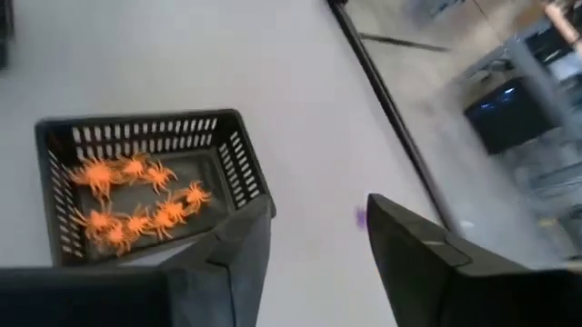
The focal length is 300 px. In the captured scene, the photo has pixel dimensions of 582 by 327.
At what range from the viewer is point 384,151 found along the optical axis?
0.447 metres

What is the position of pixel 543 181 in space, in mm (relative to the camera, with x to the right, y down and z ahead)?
(2186, 176, 2532)

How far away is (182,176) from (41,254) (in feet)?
0.378

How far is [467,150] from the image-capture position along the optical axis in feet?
7.530

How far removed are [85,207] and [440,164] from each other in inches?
84.63

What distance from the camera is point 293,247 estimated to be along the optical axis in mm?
307

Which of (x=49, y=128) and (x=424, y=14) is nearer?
(x=49, y=128)

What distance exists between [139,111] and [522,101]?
2744 mm

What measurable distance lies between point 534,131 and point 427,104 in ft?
2.612

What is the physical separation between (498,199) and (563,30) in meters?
1.286

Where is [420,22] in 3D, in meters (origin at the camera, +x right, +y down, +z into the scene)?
(1.292, -1.383, 2.920)

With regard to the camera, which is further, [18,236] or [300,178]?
[300,178]

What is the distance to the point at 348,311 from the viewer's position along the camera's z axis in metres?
0.307

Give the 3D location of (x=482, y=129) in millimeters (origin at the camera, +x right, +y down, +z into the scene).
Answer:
(1594, -263, 2439)

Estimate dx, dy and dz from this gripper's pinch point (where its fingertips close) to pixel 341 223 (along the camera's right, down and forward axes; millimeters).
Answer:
(50, 56, 242)

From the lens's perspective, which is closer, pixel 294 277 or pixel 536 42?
pixel 294 277

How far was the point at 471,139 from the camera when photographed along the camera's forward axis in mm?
2403

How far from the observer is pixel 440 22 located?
10.436 feet

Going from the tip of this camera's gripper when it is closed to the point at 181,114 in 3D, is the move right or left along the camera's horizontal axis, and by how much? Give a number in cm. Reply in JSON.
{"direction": "left", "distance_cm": 10.3}

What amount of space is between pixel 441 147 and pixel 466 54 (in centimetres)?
168.2

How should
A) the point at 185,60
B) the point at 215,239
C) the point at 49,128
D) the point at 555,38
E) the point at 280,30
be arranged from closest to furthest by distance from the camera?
the point at 215,239 < the point at 49,128 < the point at 185,60 < the point at 280,30 < the point at 555,38

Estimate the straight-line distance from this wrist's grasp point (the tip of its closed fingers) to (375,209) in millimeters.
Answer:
21

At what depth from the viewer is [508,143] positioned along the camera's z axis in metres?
2.311

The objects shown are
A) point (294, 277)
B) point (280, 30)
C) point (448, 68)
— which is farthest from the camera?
point (448, 68)

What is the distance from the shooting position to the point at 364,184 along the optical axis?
15.60 inches

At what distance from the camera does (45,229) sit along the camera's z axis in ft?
0.706

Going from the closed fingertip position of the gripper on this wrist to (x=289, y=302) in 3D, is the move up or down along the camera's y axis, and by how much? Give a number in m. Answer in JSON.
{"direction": "down", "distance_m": 0.117}
